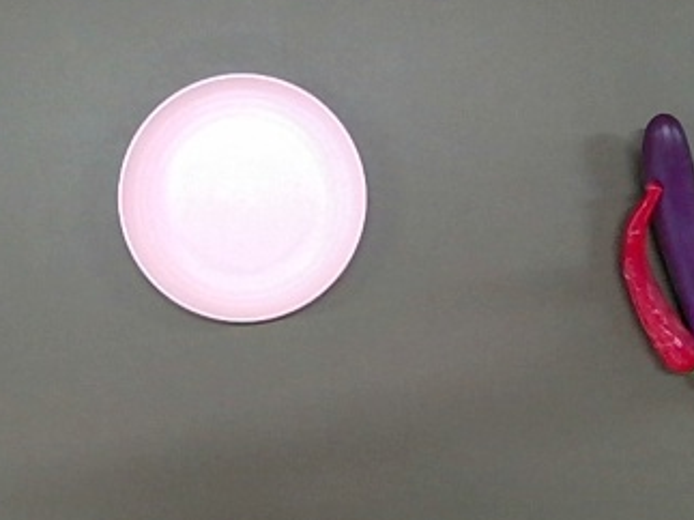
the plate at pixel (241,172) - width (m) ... 0.197
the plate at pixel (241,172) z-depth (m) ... 0.679
